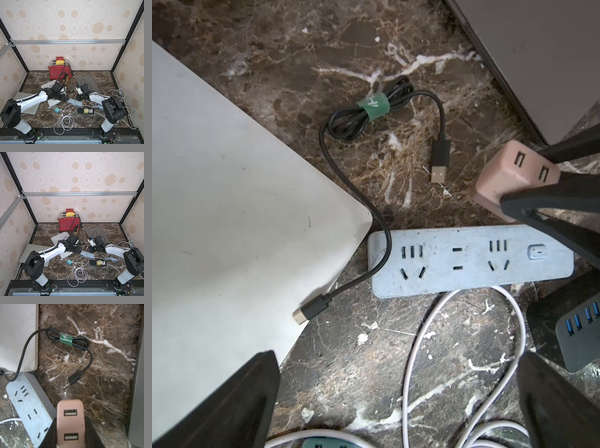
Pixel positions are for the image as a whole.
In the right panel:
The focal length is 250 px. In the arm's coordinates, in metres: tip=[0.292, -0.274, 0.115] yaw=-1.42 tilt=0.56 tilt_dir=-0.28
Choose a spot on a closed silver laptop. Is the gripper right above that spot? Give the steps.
Closed silver laptop: pixel (175, 232)
Going straight down, the gripper lands at: (360, 298)
Error right in the picture ≈ -0.116 m
Error up in the picture ≈ 0.048 m
Picture right, in the arm's axes = (cos(yaw), sin(yaw)) = (cos(-1.42), sin(-1.42)) = (0.150, -0.989)
Picture up, in the arm's axes = (-sin(yaw), cos(yaw)) = (0.989, 0.150)
Move = error right * picture right + error up * picture up = -0.116 * (0.150, -0.989) + 0.048 * (0.989, 0.150) = (0.030, 0.122) m
New position = tip + move = (0.292, -0.274) + (0.030, 0.122) = (0.322, -0.152) m
Length of the move = sqrt(0.030^2 + 0.122^2) = 0.126 m
Lined up (within 0.02 m)? 0.126 >= 0.02, so no
